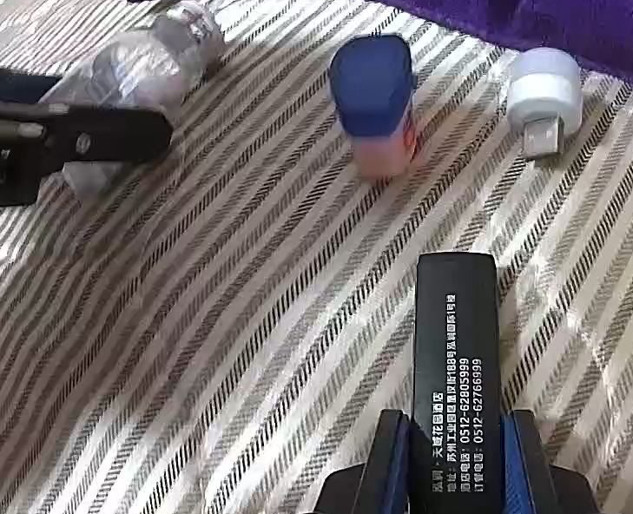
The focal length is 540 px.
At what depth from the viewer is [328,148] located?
0.173m

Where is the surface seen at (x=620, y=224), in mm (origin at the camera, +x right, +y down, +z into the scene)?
(86, -10, 134)

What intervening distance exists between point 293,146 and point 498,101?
0.070 metres

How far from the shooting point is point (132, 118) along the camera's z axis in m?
0.169

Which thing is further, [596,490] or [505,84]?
[505,84]

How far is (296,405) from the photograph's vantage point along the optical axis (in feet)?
0.439

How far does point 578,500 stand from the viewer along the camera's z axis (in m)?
0.077

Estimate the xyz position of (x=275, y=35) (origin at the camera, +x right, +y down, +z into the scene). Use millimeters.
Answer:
(-21, -92, 211)

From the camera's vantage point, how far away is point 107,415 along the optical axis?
148mm

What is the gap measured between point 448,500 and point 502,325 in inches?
1.90

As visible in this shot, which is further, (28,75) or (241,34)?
(241,34)

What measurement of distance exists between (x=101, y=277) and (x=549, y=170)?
5.85 inches

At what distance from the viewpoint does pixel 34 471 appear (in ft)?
0.480

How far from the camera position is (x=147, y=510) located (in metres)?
0.131

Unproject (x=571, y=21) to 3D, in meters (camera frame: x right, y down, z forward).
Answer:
(0.079, -0.080, 0.149)

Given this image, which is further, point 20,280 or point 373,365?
point 20,280

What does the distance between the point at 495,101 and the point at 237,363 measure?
0.381ft

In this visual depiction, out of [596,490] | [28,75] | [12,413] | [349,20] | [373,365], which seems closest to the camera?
[596,490]

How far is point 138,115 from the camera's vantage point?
171mm

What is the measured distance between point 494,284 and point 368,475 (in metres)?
0.060

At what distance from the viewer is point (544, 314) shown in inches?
5.04

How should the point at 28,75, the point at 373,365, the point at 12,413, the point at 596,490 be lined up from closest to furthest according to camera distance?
the point at 596,490 → the point at 373,365 → the point at 12,413 → the point at 28,75

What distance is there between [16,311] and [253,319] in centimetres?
10.2
